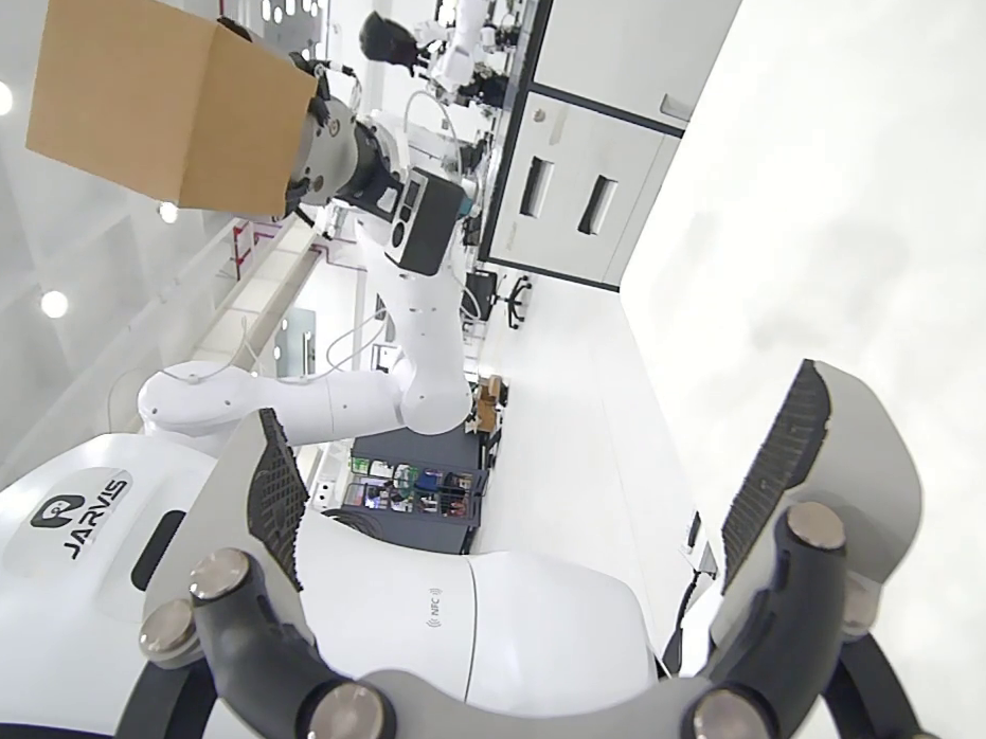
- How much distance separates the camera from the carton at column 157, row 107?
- 21.6 cm
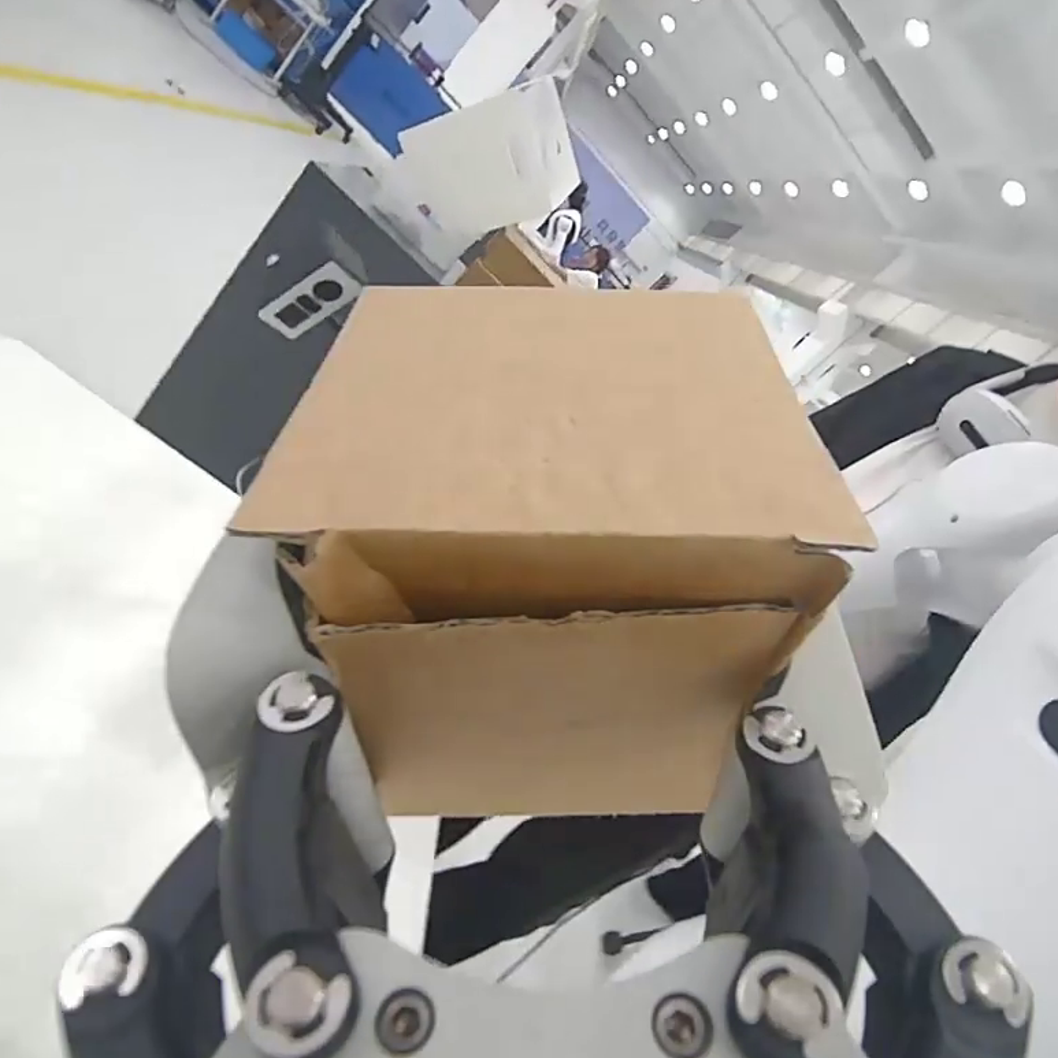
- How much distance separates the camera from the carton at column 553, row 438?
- 9.6 cm
